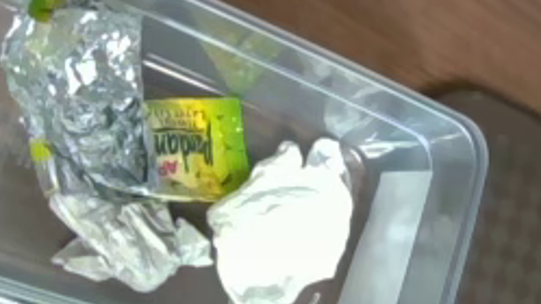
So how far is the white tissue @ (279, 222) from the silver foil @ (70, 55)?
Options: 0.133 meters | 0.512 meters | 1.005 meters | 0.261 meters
0.133 meters

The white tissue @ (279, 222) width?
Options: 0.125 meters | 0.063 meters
0.063 meters

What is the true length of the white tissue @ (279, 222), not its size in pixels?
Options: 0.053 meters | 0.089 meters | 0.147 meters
0.089 meters

